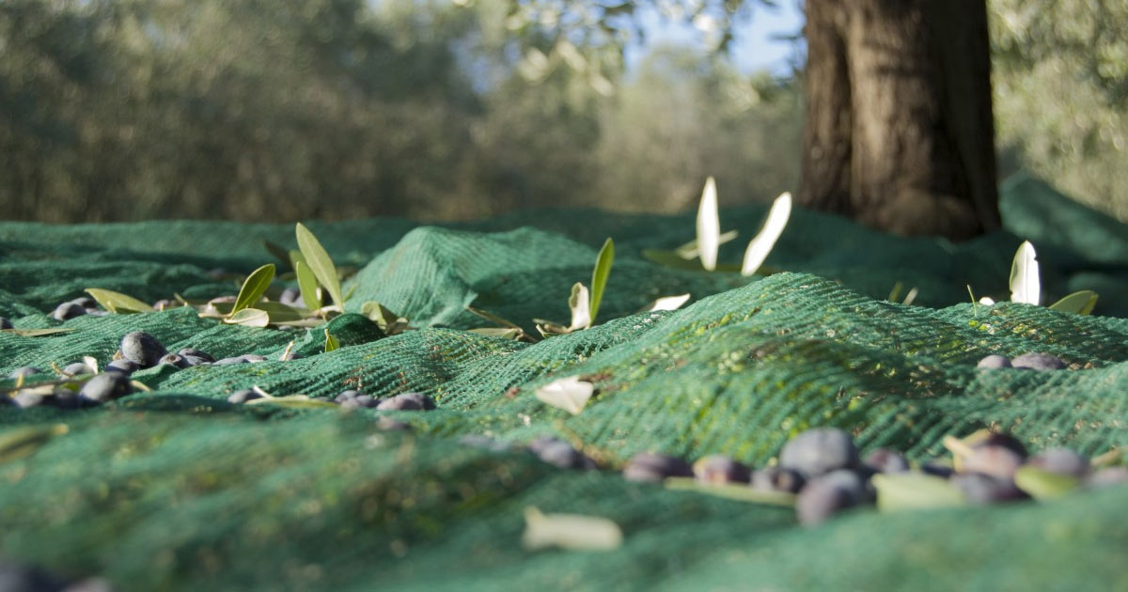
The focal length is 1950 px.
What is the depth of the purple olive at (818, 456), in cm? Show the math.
Endpoints: (778, 463), (853, 441)
Real span ≈ 2.2 cm
Span in pixels = √((853 − 778)² + (463 − 441)²) = 78 px
Depth = focal length × real span ÷ span in pixels = 1950 × 2.2 ÷ 78 = 55.0 cm
